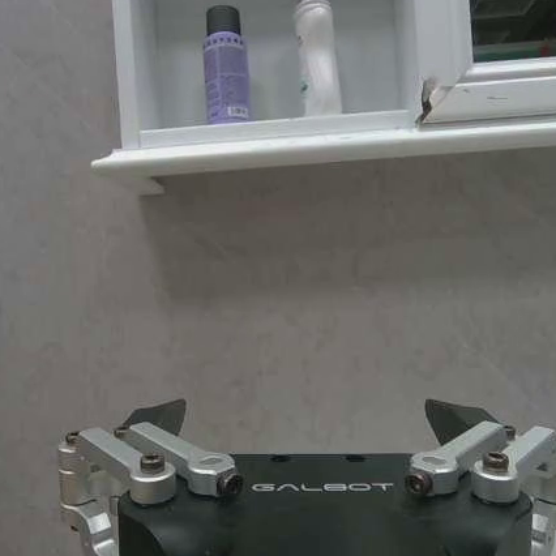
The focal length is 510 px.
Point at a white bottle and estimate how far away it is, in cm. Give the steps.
Pixel: (313, 13)
Endpoints: (299, 46), (333, 43)
Apparent span = sqrt((333 - 299)^2 + (46 - 43)^2) = 34 px
True span: about 3.3 cm
Distance from the camera = focal length * true span / apparent span = 510 * 3.3 / 34 = 49.5 cm
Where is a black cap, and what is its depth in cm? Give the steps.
Pixel: (221, 17)
Endpoints: (206, 20), (239, 19)
Apparent span = sqrt((239 - 206)^2 + (20 - 19)^2) = 33 px
True span: about 3.2 cm
Distance from the camera = focal length * true span / apparent span = 510 * 3.2 / 33 = 49.5 cm
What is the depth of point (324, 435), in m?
0.58
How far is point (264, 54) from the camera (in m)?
0.57
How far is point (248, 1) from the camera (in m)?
0.57
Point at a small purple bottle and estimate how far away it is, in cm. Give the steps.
Pixel: (223, 59)
Endpoints: (222, 5), (229, 121)
Apparent span = sqrt((229 - 222)^2 + (121 - 5)^2) = 116 px
True span: about 11.6 cm
Distance from the camera = focal length * true span / apparent span = 510 * 11.6 / 116 = 51.0 cm
